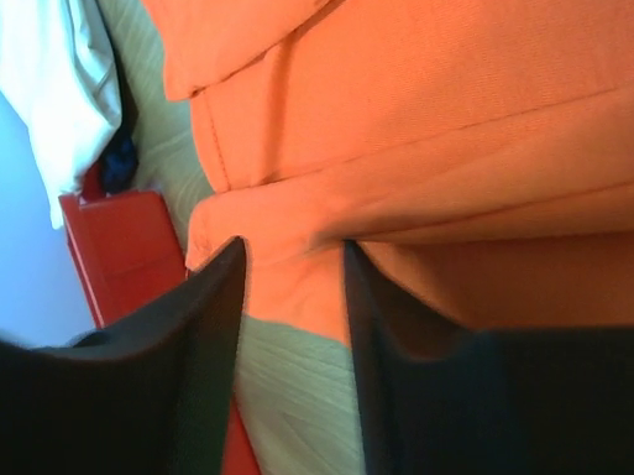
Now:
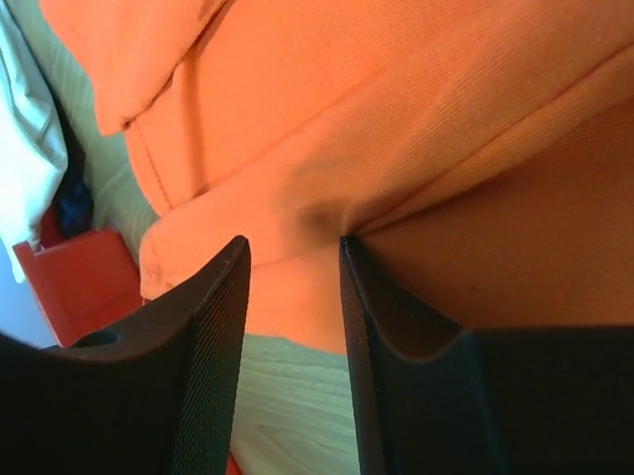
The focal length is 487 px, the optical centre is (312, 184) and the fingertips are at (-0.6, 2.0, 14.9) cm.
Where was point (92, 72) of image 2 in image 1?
[165, 34]
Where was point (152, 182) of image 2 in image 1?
[212, 155]
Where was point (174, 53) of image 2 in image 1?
[274, 34]
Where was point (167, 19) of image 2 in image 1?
out of view
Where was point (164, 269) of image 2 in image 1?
[213, 244]
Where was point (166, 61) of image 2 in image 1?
[261, 39]
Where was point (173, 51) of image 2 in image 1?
[273, 31]
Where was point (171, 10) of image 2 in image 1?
out of view
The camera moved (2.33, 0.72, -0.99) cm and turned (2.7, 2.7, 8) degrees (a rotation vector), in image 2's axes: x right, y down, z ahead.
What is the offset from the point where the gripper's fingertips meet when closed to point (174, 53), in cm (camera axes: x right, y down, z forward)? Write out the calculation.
In image 1: (274, 34)
Lens distortion: small
Corrected for the turn = (274, 34) rotated by (-2.7, -2.7, -8) degrees = (233, 66)
Disparity in x = 233 - 174 = 59 px
Pixels from centre = 233 - 312 = -79 px
Depth = (focal length * move right - pixels from centre * move ahead) / disparity = (487 * 2.33 - (-79) * (-0.99)) / 59 = (1134.71 - 78.21) / 59 = 1056.5 / 59 = 17.9 cm
Right of the camera = (x - centre x) * depth / focal length = (174 - 312) * 17.9 / 487 = -5.1 cm
Down from the camera = (y - centre y) * depth / focal length = (53 - 184) * 17.9 / 487 = -4.8 cm
Offset = (right, down, depth) - fingertips = (-5.1, -4.8, 17.9) - (-0.6, 2.0, 14.9) = (-4.5, -6.8, 3.0) cm
Between the fingers? no
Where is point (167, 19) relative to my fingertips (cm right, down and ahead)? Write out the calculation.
In image 1: out of view, so can't triangulate
Depth by eye ~ 16.9 cm
Right of the camera = (x - centre x) * depth / focal length = (167 - 312) * 16.9 / 487 = -5.0 cm
Down from the camera = (y - centre y) * depth / focal length = (19 - 184) * 16.9 / 487 = -5.7 cm
Offset = (right, down, depth) - fingertips = (-5.0, -5.7, 16.9) - (-0.6, 2.0, 14.9) = (-4.4, -7.7, 2.0) cm
Between the fingers? no
